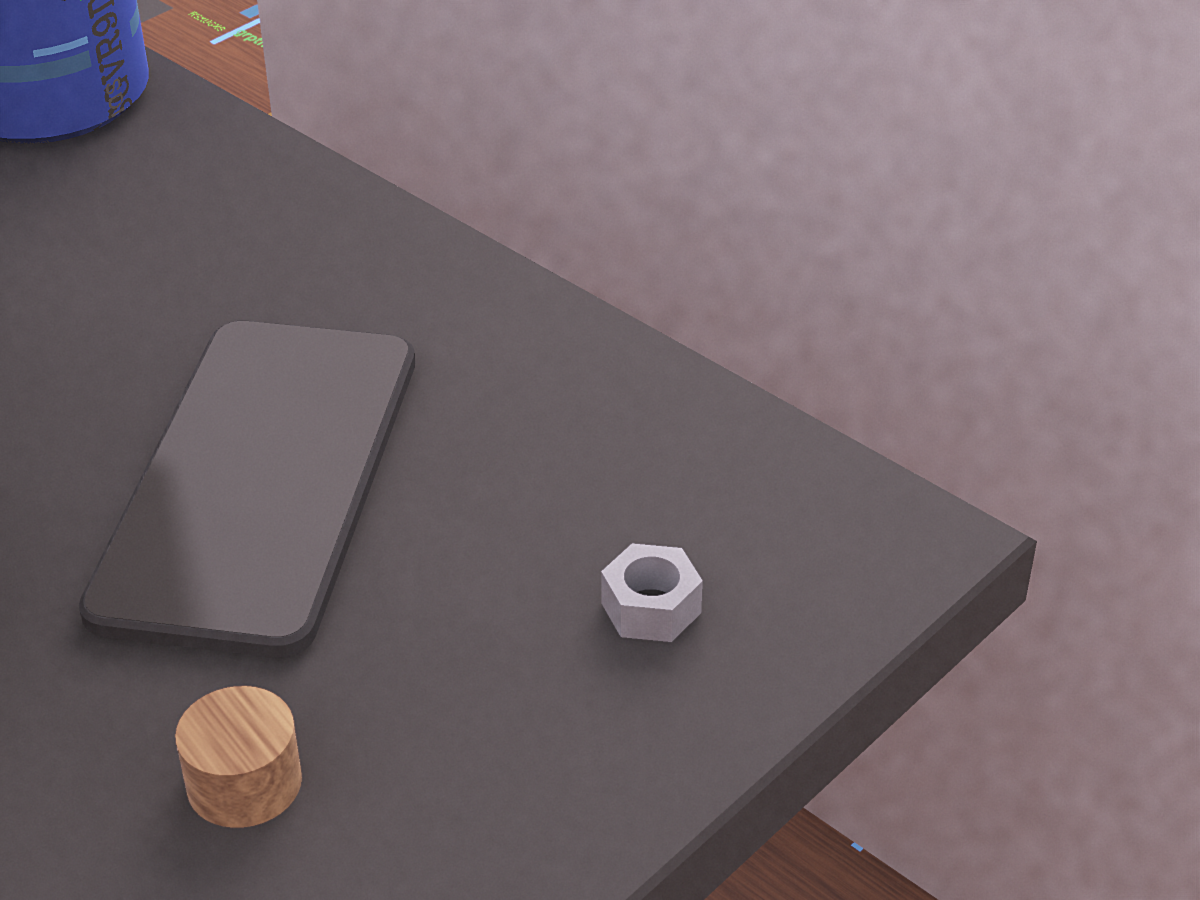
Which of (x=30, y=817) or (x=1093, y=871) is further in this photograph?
(x=1093, y=871)

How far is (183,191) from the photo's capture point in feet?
2.50

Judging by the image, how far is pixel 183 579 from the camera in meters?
0.59

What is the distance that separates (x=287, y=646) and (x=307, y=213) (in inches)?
8.93

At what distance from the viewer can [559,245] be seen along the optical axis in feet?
3.96

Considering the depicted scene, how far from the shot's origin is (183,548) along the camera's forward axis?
1.983 feet

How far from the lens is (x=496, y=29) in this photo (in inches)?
45.22

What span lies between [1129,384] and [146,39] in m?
1.40

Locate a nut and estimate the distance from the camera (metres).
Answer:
(655, 575), 0.598 metres

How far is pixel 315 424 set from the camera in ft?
2.12

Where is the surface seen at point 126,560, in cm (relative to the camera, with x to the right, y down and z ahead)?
(-14.1, 3.3, 60.0)

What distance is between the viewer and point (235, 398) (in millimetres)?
657

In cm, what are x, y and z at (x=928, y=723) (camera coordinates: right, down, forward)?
(19.3, 16.1, 118.8)

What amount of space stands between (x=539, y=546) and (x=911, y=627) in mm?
115

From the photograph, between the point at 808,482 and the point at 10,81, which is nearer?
the point at 808,482

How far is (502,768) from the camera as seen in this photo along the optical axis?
551 mm

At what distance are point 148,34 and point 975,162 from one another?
134.5 cm

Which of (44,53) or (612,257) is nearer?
(44,53)
